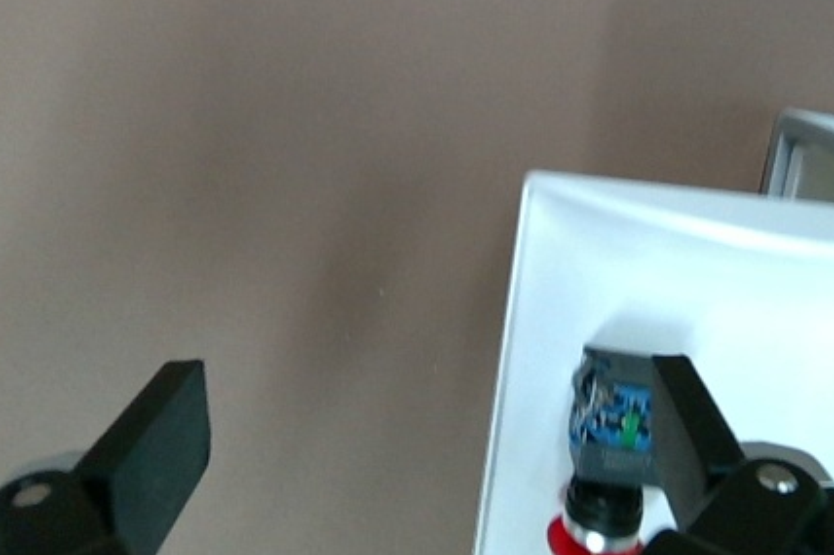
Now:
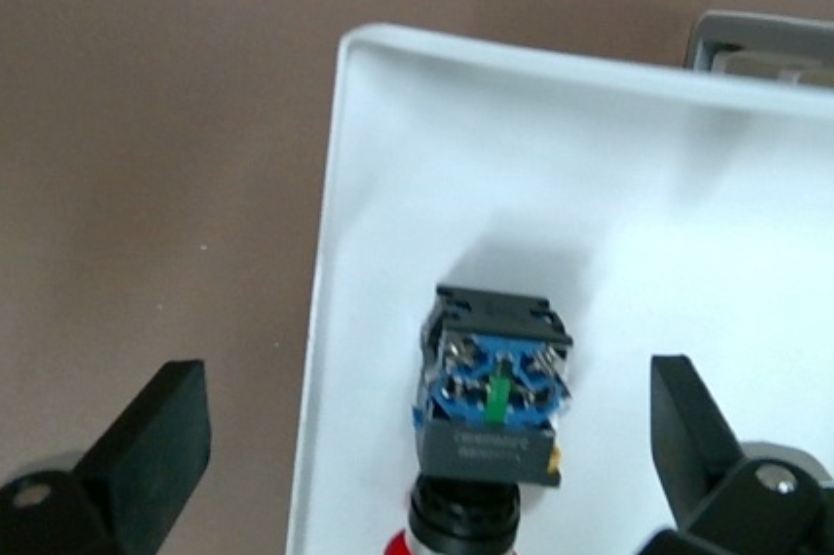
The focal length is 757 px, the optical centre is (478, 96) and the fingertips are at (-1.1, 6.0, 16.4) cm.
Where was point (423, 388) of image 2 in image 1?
[577, 418]
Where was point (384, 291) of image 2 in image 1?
[549, 348]
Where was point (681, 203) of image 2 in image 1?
[760, 293]
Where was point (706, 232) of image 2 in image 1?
[779, 314]
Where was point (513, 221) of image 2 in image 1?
[638, 302]
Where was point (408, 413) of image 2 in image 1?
[563, 433]
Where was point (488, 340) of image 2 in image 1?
[624, 388]
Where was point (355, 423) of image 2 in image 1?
[526, 441]
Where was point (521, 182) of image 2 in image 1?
[644, 276]
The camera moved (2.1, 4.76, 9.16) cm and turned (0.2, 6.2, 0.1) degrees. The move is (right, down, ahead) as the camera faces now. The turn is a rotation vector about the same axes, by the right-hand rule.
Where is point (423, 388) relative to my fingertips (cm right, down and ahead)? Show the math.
In image 1: (577, 418)
Lens distortion: small
Without the rotation = (577, 418) rotated by (-0.2, -6.2, -0.1) degrees = (495, 418)
Disparity in x = 495 - 423 = 72 px
Pixels from centre = 495 - 478 = 17 px
Depth = (focal length · move right - pixels from centre · move ahead) / disparity = (757 · 2.1 - 17 · 9.16) / 72 = (1589.7 - 155.72) / 72 = 1433.98 / 72 = 19.9 cm
Right of the camera = (x - centre x) · depth / focal length = (423 - 478) · 19.9 / 757 = -1.4 cm
Down from the camera = (y - centre y) · depth / focal length = (388 - 96) · 19.9 / 757 = 7.7 cm
From the fingertips = (right, down, depth) - fingertips = (-1.4, 7.7, 19.9) - (-1.1, 6.0, 16.4) = (-0.3, 1.7, 3.5) cm
If I closed now, would that point be between the fingertips? no
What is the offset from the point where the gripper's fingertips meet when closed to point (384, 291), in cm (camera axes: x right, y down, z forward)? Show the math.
In image 1: (549, 348)
Lens distortion: small
Without the rotation = (549, 348) rotated by (-0.2, -6.2, -0.1) degrees = (467, 350)
Disparity in x = 467 - 384 = 83 px
Pixels from centre = 467 - 478 = -11 px
Depth = (focal length · move right - pixels from centre · move ahead) / disparity = (757 · 2.1 - (-11) · 9.16) / 83 = (1589.7 - (-100.76)) / 83 = 1690.46 / 83 = 20.4 cm
Right of the camera = (x - centre x) · depth / focal length = (384 - 478) · 20.4 / 757 = -2.5 cm
Down from the camera = (y - centre y) · depth / focal length = (291 - 96) · 20.4 / 757 = 5.3 cm
From the fingertips = (right, down, depth) - fingertips = (-2.5, 5.3, 20.4) - (-1.1, 6.0, 16.4) = (-1.4, -0.7, 4.0) cm
If I closed now, would that point be between the fingertips? no
